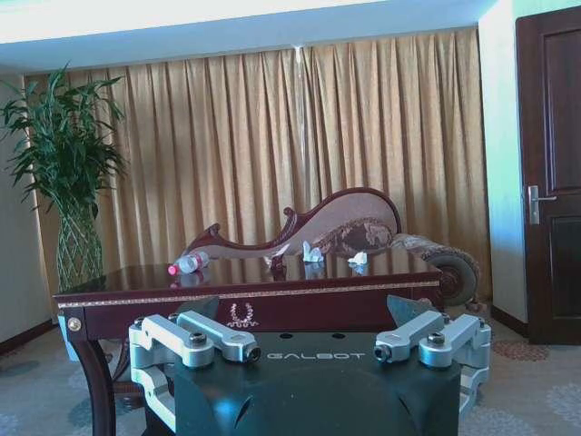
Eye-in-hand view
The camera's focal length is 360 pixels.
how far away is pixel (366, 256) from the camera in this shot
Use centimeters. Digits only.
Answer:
121.0
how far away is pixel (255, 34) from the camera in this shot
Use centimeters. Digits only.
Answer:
264.9
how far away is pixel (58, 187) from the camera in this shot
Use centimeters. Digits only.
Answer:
251.7
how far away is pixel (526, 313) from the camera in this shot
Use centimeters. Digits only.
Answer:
229.9
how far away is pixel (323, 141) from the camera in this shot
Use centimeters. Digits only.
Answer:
319.8
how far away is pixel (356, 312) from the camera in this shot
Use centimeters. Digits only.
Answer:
104.3
